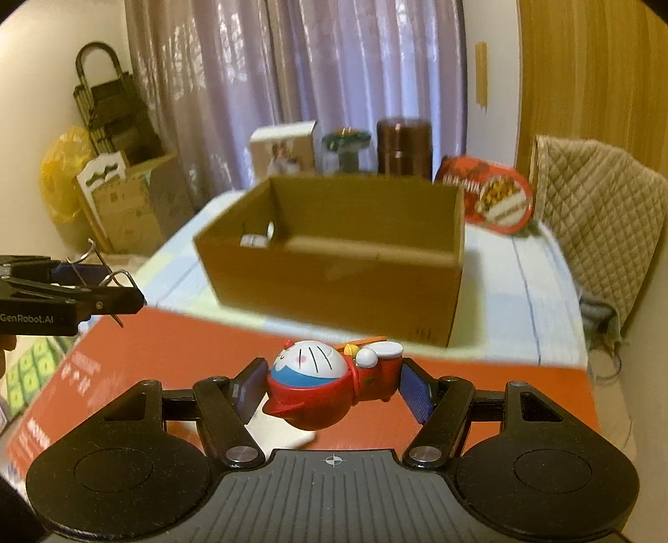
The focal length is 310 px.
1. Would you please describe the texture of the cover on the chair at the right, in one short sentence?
It has a quilted texture with a diamond-shaped stitched pattern.
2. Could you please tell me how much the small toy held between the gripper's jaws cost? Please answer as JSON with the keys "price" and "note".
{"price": null, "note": "I'm sorry, but the price can't be told from the photo."}
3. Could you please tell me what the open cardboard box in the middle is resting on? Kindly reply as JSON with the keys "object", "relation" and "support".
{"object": "open cardboard box", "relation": "on", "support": "table covered with a pale cloth"}
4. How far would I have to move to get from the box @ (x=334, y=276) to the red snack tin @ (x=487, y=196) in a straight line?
0.378 m
